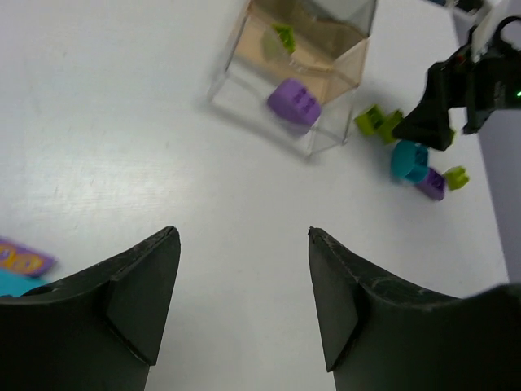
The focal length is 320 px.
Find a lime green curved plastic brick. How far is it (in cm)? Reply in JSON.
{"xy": [457, 177], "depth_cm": 53.6}
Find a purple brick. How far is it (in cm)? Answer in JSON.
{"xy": [433, 185], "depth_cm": 49.8}
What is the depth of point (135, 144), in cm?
32.2
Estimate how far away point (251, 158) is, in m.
0.381
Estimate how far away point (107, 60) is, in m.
0.322
